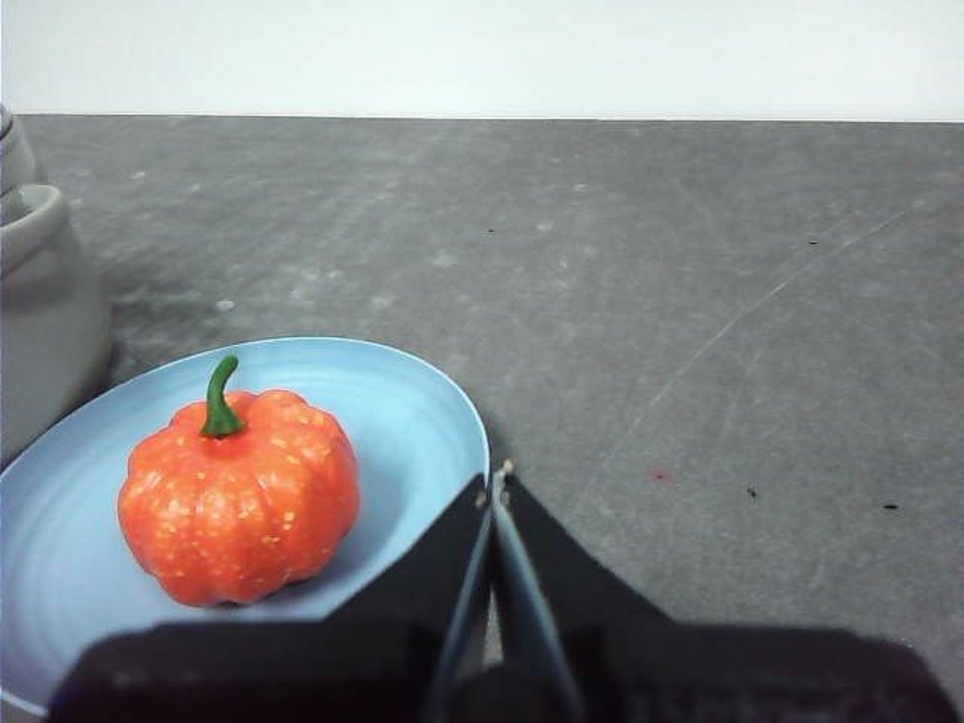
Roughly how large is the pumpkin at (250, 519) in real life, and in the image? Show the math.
True span ≈ 7.7 cm
Edge pixels: (197, 402), (281, 586)
Apparent span = sqrt((281 - 197)^2 + (586 - 402)^2) = 202 px
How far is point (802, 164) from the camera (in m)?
0.583
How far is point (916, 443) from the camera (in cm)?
30.1
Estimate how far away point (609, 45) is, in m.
0.693
